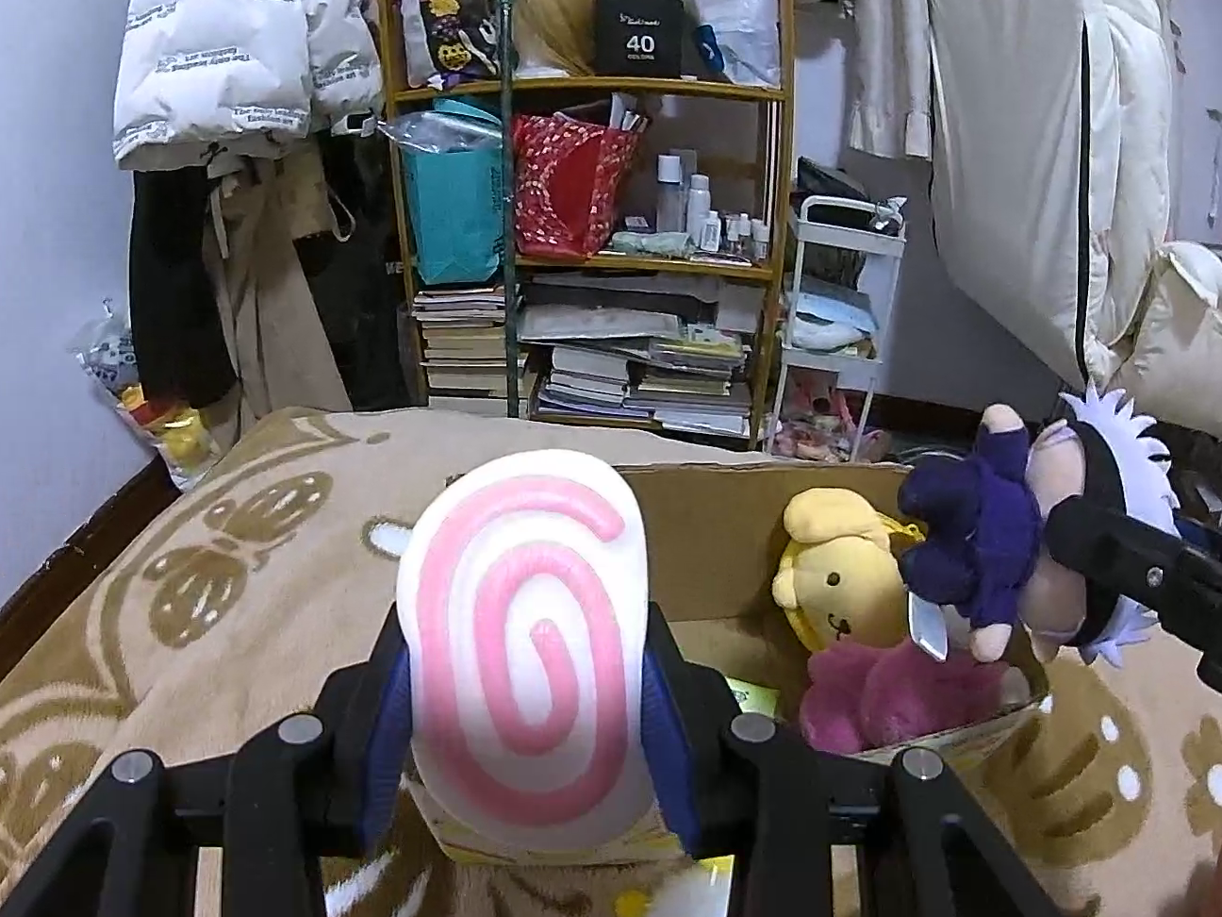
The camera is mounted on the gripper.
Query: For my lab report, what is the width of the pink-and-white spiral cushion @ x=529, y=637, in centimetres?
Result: 4.2 centimetres
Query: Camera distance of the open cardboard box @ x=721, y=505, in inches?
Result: 10.5 inches
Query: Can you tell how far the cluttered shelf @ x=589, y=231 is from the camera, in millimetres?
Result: 949 millimetres
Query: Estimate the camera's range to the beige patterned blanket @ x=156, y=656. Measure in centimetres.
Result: 31.8 centimetres
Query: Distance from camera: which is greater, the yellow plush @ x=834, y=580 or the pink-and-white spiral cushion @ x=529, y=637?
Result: the yellow plush
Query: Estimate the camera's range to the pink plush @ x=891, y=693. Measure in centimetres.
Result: 18.7 centimetres
